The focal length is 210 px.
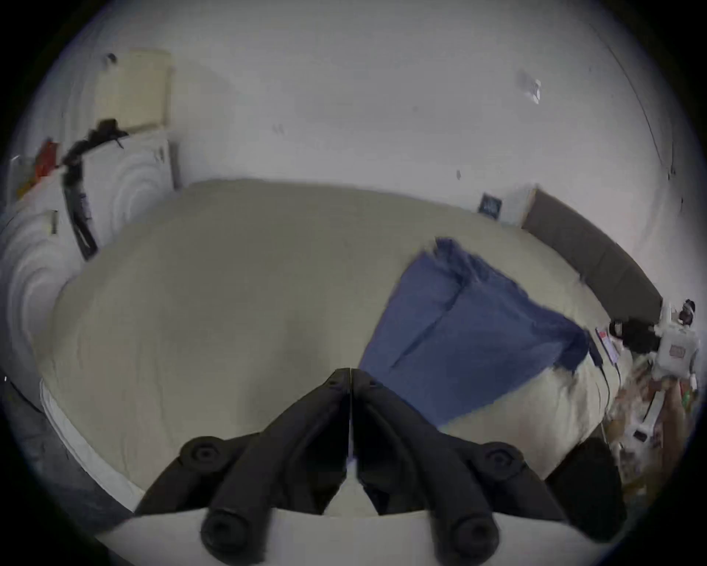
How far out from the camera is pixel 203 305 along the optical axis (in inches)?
10.56

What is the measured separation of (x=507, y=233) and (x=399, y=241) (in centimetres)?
74.2

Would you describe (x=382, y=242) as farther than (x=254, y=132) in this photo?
No

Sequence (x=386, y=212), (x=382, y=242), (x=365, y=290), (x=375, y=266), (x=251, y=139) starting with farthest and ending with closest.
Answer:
1. (x=251, y=139)
2. (x=386, y=212)
3. (x=382, y=242)
4. (x=375, y=266)
5. (x=365, y=290)

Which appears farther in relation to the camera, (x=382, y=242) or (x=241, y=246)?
(x=382, y=242)

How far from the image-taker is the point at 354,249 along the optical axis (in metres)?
0.448

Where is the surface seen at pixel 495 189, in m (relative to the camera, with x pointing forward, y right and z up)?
(1.009, 0.869, 0.580)

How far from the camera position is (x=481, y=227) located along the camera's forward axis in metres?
0.797

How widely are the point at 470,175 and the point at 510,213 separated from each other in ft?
1.483

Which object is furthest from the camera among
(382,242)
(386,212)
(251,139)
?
(251,139)

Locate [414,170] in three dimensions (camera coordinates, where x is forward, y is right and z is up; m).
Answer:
(0.958, 0.312, 0.591)

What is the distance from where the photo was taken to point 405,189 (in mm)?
1027

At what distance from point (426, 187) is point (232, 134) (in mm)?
1068

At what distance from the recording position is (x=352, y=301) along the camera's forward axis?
327 mm

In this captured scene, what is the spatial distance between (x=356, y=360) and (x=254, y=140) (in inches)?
43.10

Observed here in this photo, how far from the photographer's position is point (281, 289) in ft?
1.058

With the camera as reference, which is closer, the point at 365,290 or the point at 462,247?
the point at 365,290

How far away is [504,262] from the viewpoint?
0.557 metres

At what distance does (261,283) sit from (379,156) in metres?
0.904

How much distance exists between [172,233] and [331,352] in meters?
0.524

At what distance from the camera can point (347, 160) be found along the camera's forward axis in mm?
915

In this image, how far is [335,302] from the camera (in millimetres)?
320

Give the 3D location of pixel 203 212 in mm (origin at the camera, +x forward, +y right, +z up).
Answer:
(515, -467, 222)
